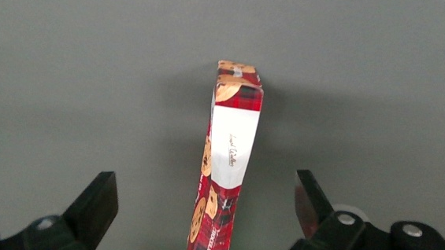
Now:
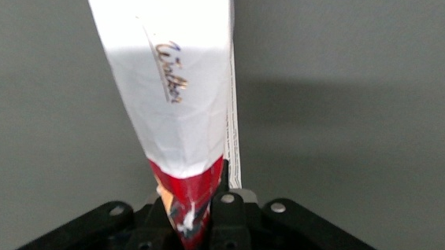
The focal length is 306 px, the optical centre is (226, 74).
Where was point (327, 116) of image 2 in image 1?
[287, 141]
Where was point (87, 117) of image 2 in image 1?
[139, 127]
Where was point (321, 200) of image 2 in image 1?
[279, 193]
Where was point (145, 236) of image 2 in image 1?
on the gripper
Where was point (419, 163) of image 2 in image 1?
[342, 176]
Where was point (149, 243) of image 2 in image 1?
on the gripper
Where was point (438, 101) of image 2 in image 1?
[356, 139]
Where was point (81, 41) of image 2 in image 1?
[142, 81]
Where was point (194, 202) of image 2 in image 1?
moved
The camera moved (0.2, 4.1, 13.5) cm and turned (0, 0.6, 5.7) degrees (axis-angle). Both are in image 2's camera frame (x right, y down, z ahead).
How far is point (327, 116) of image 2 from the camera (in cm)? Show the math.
Same point in image 1: (287, 141)
Lens distortion: small
Corrected for the turn = (287, 141) rotated by (0, -0.6, -5.7) degrees = (290, 135)
Shift in x = 290 - 327 = -37 px
Pixels from centre = 290 - 226 = 64 px
Depth = (focal length · move right - pixels from centre · move ahead) / shift = (306 · 0.2 - 64 · 13.5) / (-37) = (61.2 - 864) / (-37) = -802.8 / (-37) = 21.7 cm
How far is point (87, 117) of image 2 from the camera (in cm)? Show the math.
Same point in image 1: (139, 127)
Lens distortion: small
Corrected for the turn = (139, 127) rotated by (0, -0.6, -5.7) degrees = (141, 136)
Shift in x = 141 - 87 = 54 px
Pixels from centre = 141 - 226 = -85 px
Depth = (focal length · move right - pixels from centre · move ahead) / shift = (306 · 0.2 - (-85) · 13.5) / 54 = (61.2 - (-1147.5)) / 54 = 1208.7 / 54 = 22.4 cm
